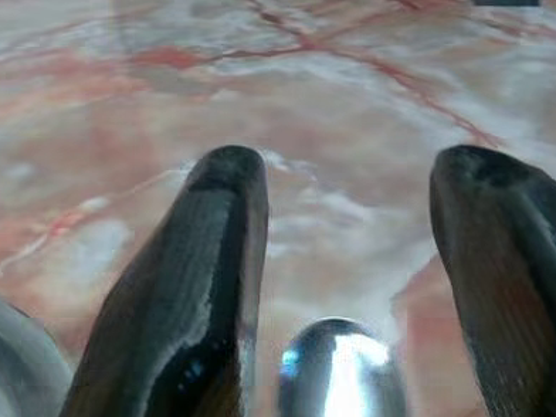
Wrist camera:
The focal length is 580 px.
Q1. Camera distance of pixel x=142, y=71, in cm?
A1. approx. 44.3 centimeters

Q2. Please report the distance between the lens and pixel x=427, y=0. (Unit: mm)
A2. approx. 592 millimeters

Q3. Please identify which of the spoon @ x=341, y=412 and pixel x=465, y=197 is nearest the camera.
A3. pixel x=465, y=197

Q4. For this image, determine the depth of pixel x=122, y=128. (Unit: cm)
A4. approx. 36.2 centimeters

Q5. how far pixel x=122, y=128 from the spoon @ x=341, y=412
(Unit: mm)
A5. approx. 252 millimeters

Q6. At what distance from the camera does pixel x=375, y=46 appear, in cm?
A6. approx. 47.7 centimeters

